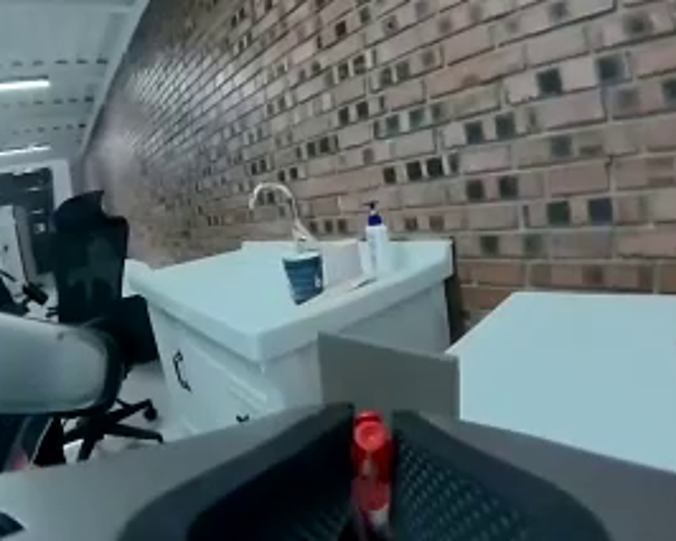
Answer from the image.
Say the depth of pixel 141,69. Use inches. 96.7 inches
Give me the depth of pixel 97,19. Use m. 2.764 meters
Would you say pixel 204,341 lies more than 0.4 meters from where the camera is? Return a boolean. True
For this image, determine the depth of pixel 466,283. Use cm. 84.8 centimeters
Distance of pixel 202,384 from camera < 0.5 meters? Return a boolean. False
